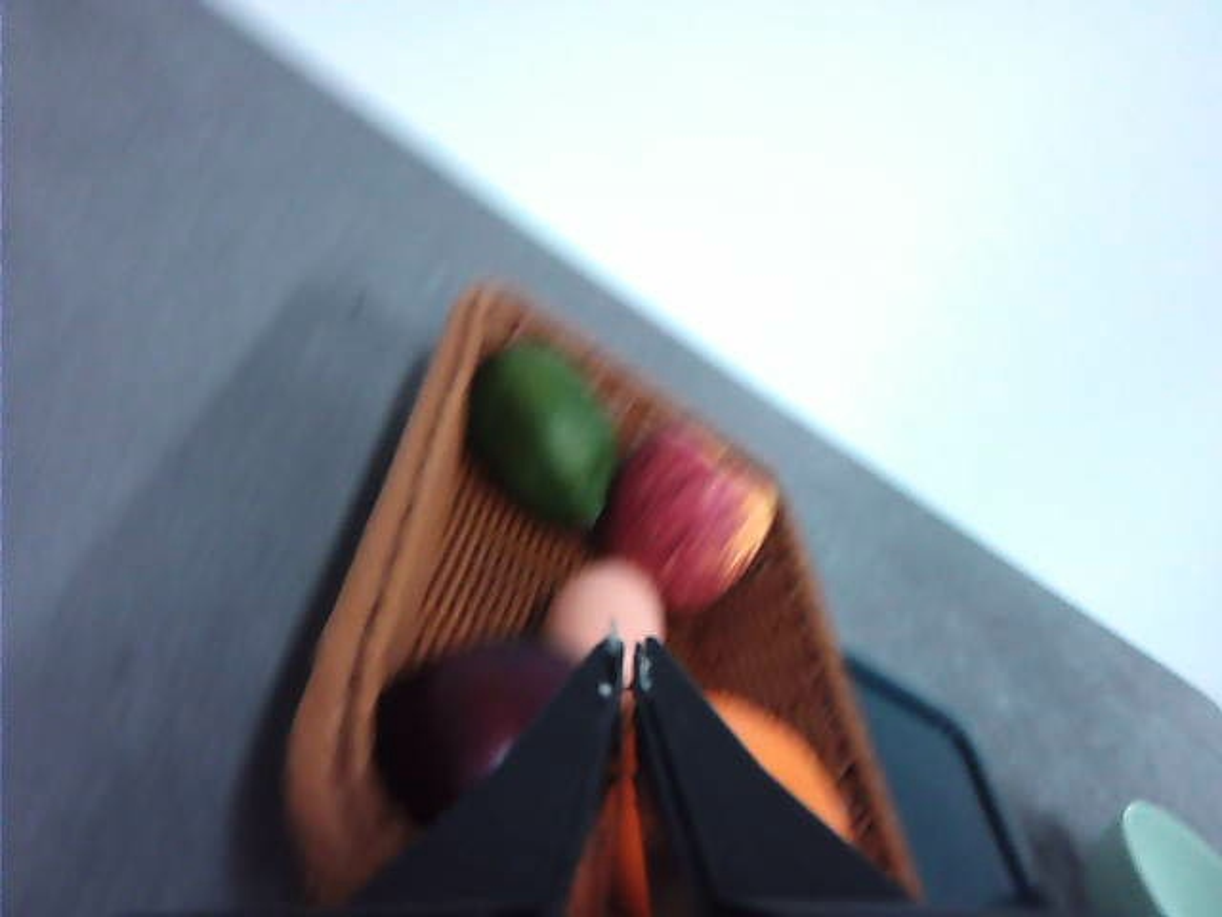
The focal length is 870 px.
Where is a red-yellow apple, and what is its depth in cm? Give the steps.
Location: (688, 522)
Opposite edges: (621, 473), (747, 568)
Size in pixels = sqrt((747 - 621)^2 + (568 - 473)^2) = 158 px
Actual size ≈ 6.8 cm
Depth = focal length * actual size / size in pixels = 870 * 6.8 / 158 = 37.4 cm
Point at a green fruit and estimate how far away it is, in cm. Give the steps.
Location: (545, 436)
Opposite edges: (499, 485), (595, 389)
Size in pixels = sqrt((595 - 499)^2 + (485 - 389)^2) = 136 px
Actual size ≈ 5.9 cm
Depth = focal length * actual size / size in pixels = 870 * 5.9 / 136 = 37.7 cm
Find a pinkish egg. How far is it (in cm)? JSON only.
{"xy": [606, 604], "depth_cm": 30.3}
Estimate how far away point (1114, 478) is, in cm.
86.8
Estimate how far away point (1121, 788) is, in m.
0.637
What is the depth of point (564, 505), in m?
0.363
